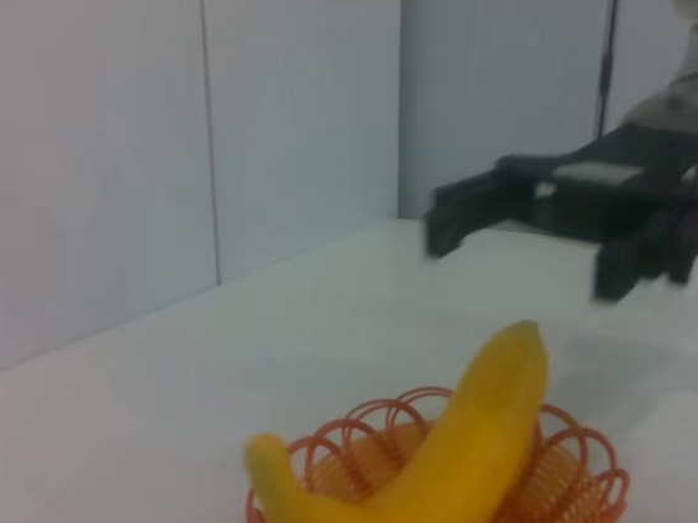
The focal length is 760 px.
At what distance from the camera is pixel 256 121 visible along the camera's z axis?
2.416 ft

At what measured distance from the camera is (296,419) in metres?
0.46

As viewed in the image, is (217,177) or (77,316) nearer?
(77,316)

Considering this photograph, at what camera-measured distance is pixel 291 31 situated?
0.77 meters

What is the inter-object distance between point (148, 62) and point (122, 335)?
0.22m

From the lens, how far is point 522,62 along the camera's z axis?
0.92 metres

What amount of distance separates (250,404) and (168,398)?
0.05 m

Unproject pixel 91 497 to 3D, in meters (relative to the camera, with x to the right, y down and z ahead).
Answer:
(-0.128, 0.118, 0.379)

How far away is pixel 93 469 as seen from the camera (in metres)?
0.41

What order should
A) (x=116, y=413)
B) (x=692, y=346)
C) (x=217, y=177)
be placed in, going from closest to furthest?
(x=116, y=413) < (x=692, y=346) < (x=217, y=177)

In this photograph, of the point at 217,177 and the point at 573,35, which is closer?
the point at 217,177

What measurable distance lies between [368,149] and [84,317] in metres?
0.45

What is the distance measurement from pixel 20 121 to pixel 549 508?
409 mm

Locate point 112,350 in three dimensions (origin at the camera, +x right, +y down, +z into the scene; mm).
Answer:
(-176, 66, 566)

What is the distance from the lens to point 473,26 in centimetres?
94.1

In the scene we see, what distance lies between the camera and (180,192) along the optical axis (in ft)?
2.16

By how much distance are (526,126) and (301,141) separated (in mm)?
296

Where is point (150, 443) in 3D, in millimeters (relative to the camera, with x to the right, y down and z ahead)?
(-113, 103, 431)

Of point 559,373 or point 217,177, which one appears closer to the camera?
point 559,373

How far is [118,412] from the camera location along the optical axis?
46.9 centimetres

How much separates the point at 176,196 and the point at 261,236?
135 millimetres

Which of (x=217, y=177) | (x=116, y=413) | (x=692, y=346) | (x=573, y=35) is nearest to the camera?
(x=116, y=413)

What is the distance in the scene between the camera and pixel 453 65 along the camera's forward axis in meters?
0.96
